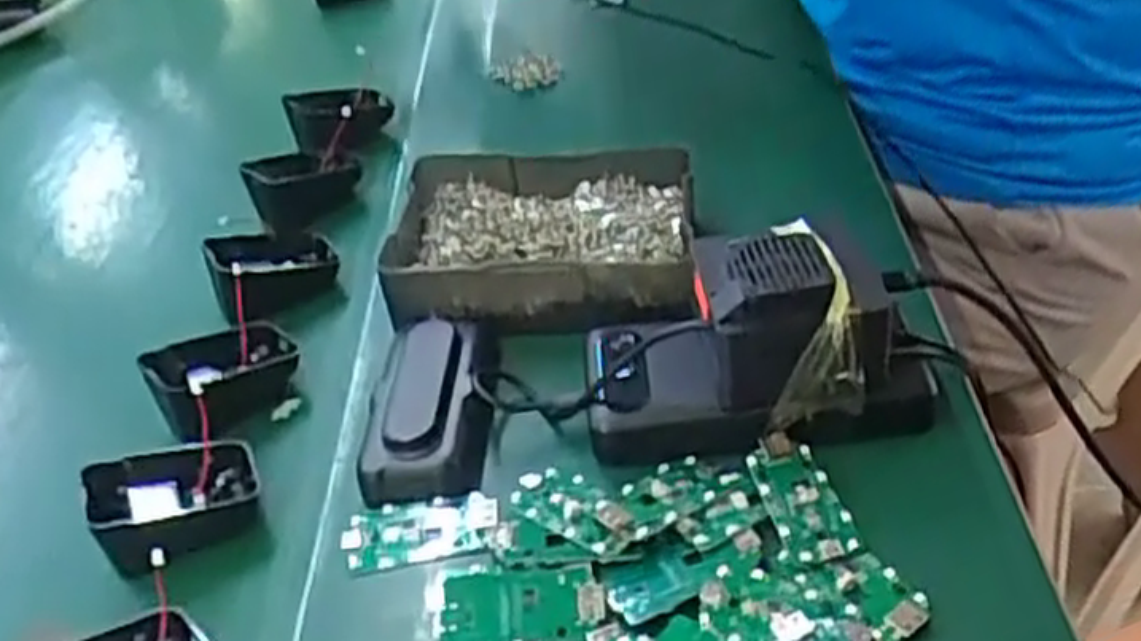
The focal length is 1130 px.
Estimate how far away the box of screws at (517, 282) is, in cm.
61.2
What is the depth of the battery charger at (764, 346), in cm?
50.3
